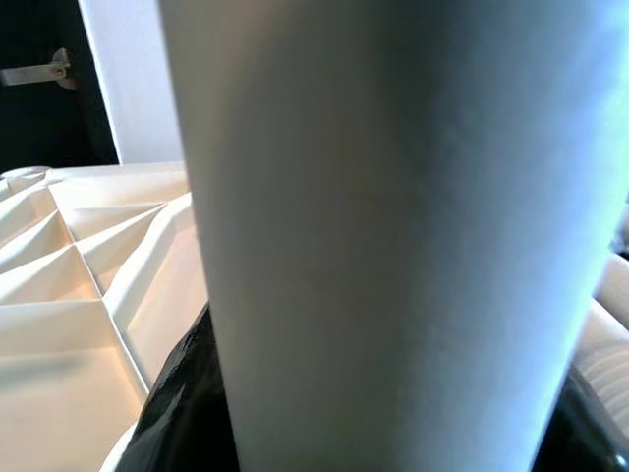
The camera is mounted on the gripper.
Find the depth of pixel x=17, y=242. Give it in cm. No need to be exact. Answer: 35 cm.
Find the depth of pixel x=114, y=30. Give it in cm. No need to be exact. Answer: 58 cm.
Find the depth of pixel x=279, y=281. Give it in cm. No need to be exact. Answer: 6 cm.
Find the depth of pixel x=31, y=196. Give it in cm. No need to be exact. Answer: 47 cm.
